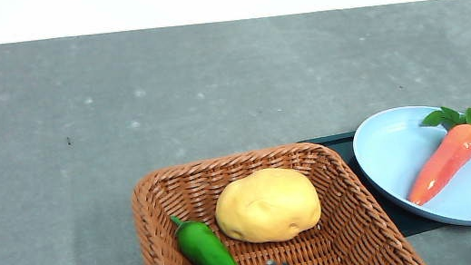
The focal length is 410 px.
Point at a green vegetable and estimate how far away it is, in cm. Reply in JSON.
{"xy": [202, 248], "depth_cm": 33.2}
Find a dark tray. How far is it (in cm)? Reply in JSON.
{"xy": [410, 224], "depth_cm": 41.7}
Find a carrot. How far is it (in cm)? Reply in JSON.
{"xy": [468, 129], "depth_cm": 47.2}
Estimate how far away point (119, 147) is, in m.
0.476
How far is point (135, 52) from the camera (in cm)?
63.8
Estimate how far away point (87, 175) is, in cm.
44.1
